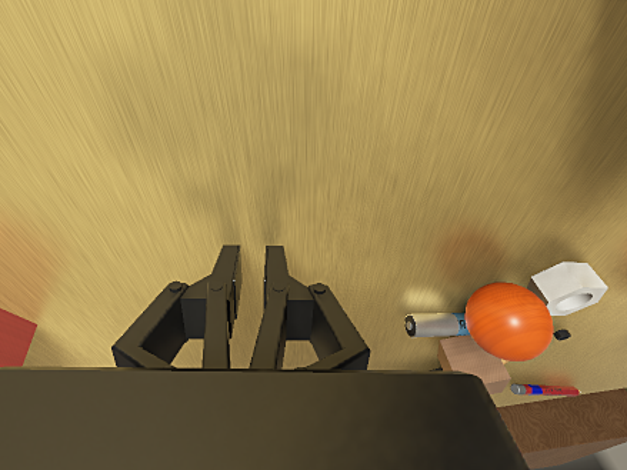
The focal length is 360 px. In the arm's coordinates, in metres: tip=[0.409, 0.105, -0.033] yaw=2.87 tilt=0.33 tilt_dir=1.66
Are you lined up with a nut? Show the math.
Nut: pixel (567, 285)
Where the gripper would land: (252, 254)
Gap right in the image ≈ 0.174 m
Gap up in the image ≈ -0.038 m
Image right, in the arm's axes = (cos(yaw), sin(yaw)) = (cos(2.87), sin(2.87)) = (-0.963, 0.268)
Image up, in the arm's axes = (-sin(yaw), cos(yaw)) = (-0.268, -0.963)
Move = gap right × image right + gap up × image up = 0.174 × (-0.963, 0.268) + (-0.038) × (-0.268, -0.963) = (-0.157, 0.083) m
Goal = tip + move = (0.409, 0.105) + (-0.157, 0.083) = (0.252, 0.188) m
Distance to move = √((-0.157)² + 0.083²) = 0.178 m
Lined up (within 0.02 m)? 0.178 ≥ 0.02, so no
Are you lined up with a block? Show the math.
Block: pixel (473, 362)
Where the gripper would land: (252, 254)
Gap right in the image ≈ 0.151 m
Gap up in the image ≈ -0.126 m
Image right, in the arm's axes = (cos(yaw), sin(yaw)) = (cos(2.87), sin(2.87)) = (-0.963, 0.268)
Image up, in the arm's axes = (-sin(yaw), cos(yaw)) = (-0.268, -0.963)
Move = gap right × image right + gap up × image up = 0.151 × (-0.963, 0.268) + (-0.126) × (-0.268, -0.963) = (-0.112, 0.162) m
Goal = tip + move = (0.409, 0.105) + (-0.112, 0.162) = (0.297, 0.267) m
Distance to move = √((-0.112)² + 0.162²) = 0.197 m
Lined up (within 0.02 m)? 0.197 ≥ 0.02, so no
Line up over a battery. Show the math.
Battery: pixel (436, 325)
Where the gripper would land: (252, 254)
Gap right in the image ≈ 0.112 m
Gap up in the image ≈ -0.078 m
Image right, in the arm's axes = (cos(yaw), sin(yaw)) = (cos(2.87), sin(2.87)) = (-0.963, 0.268)
Image up, in the arm's axes = (-sin(yaw), cos(yaw)) = (-0.268, -0.963)
Move = gap right × image right + gap up × image up = 0.112 × (-0.963, 0.268) + (-0.078) × (-0.268, -0.963) = (-0.087, 0.105) m
Goal = tip + move = (0.409, 0.105) + (-0.087, 0.105) = (0.322, 0.210) m
Distance to move = √((-0.087)² + 0.105²) = 0.136 m
Lined up before the move (within 0.02 m)? 0.136 ≥ 0.02, so no
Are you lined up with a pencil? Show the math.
Pencil: pixel (544, 390)
Where the gripper would land: (252, 254)
Gap right in the image ≈ 0.312 m
Gap up in the image ≈ -0.292 m
Image right, in the arm's axes = (cos(yaw), sin(yaw)) = (cos(2.87), sin(2.87)) = (-0.963, 0.268)
Image up, in the arm's axes = (-sin(yaw), cos(yaw)) = (-0.268, -0.963)
Move = gap right × image right + gap up × image up = 0.312 × (-0.963, 0.268) + (-0.292) × (-0.268, -0.963) = (-0.222, 0.365) m
Goal = tip + move = (0.409, 0.105) + (-0.222, 0.365) = (0.187, 0.470) m
Distance to move = √((-0.222)² + 0.365²) = 0.427 m
Lined up (within 0.02 m)? 0.427 ≥ 0.02, so no
